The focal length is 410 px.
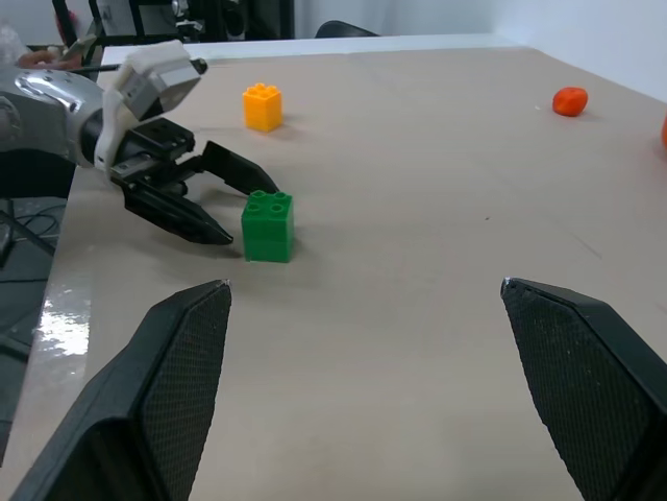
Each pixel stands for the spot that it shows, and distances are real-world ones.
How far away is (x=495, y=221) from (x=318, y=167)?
167 mm

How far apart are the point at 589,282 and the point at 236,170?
275 mm

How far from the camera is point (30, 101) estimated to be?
11.06 inches

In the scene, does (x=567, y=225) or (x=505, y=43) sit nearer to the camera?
(x=567, y=225)

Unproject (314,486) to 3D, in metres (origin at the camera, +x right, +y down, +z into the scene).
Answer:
(-0.007, 0.102, 0.176)

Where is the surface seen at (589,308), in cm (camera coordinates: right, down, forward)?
(4.7, 1.1, 7.3)

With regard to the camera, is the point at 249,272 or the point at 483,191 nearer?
the point at 249,272

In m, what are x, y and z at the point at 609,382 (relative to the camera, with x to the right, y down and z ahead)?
(0.044, 0.021, 0.065)

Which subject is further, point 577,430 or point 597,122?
point 597,122

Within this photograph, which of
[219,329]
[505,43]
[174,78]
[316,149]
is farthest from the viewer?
[505,43]

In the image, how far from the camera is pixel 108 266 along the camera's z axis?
0.913 ft

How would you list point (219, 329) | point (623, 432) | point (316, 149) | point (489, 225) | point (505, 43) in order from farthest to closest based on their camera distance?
point (505, 43) > point (316, 149) > point (489, 225) > point (219, 329) > point (623, 432)

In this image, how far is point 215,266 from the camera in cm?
28.2

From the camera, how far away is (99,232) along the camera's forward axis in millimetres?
305

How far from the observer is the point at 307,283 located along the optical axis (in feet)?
0.89

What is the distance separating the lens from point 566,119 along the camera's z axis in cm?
52.3

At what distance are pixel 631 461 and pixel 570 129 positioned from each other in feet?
1.75

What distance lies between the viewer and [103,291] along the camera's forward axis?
0.26 metres

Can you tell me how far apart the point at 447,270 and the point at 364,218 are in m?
0.08

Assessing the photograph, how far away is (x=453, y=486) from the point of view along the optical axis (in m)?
0.17

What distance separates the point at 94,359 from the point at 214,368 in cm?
17.5

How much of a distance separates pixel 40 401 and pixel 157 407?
0.19 metres

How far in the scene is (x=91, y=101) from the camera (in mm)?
293
